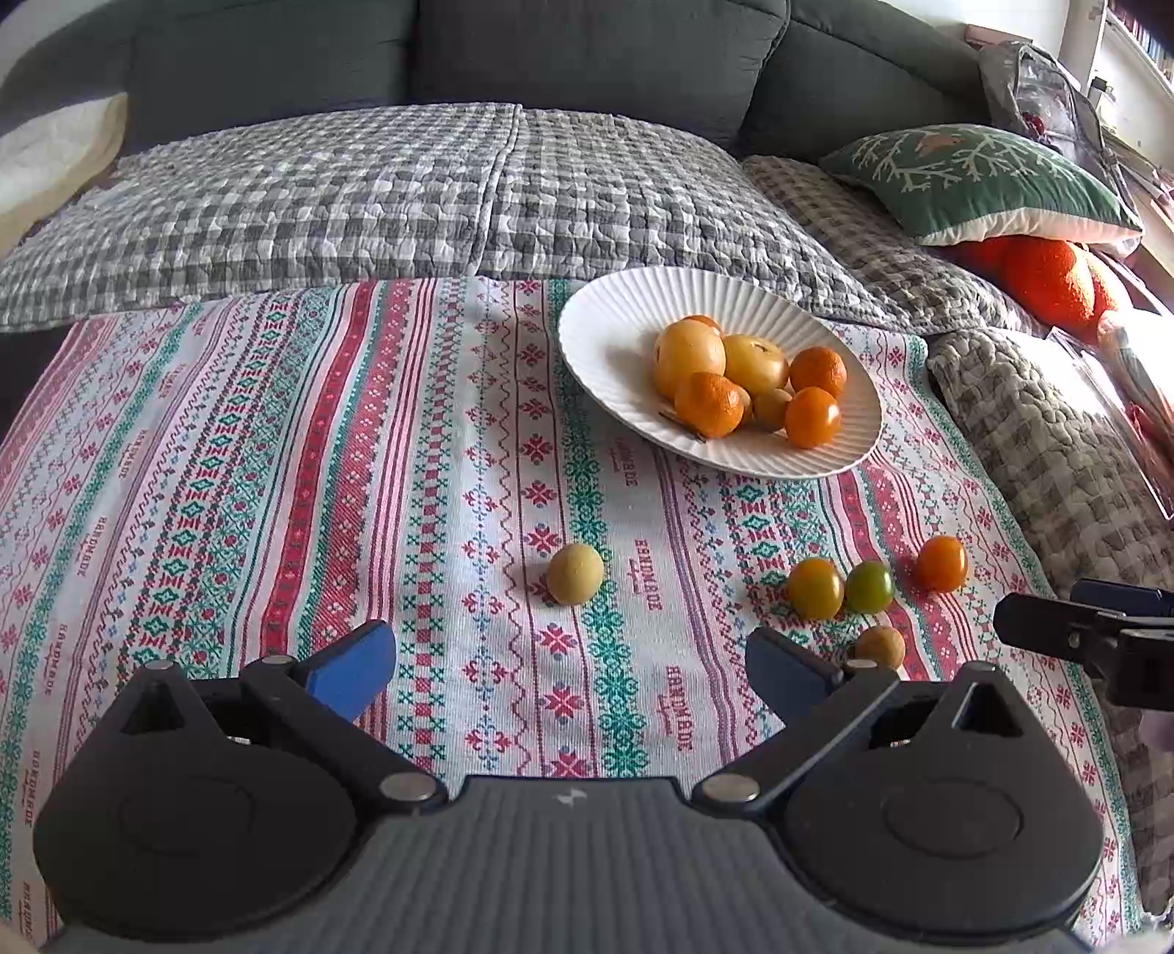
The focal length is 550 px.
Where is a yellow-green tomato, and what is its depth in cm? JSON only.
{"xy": [577, 568], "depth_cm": 23.7}
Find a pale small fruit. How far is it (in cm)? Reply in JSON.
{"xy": [756, 362], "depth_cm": 31.7}
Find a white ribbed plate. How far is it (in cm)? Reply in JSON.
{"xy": [609, 326], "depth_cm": 34.4}
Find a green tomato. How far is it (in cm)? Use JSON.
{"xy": [870, 581], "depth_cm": 24.7}
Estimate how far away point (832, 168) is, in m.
0.66
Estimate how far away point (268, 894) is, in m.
0.04
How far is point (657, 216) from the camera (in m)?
0.42
